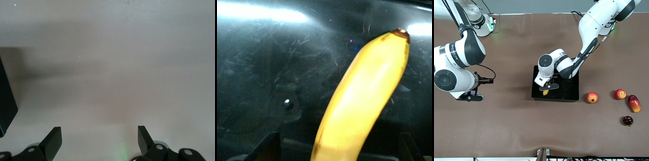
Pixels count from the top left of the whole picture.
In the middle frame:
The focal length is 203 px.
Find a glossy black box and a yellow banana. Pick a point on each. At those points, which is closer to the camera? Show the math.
Glossy black box: at (262, 72), depth ≈ 17.6 cm
Yellow banana: at (361, 107), depth ≈ 13.3 cm
Depths: 13.3 < 17.6
Answer: yellow banana
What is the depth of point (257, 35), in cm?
17.2
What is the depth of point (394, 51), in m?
0.133
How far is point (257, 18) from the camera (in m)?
0.170
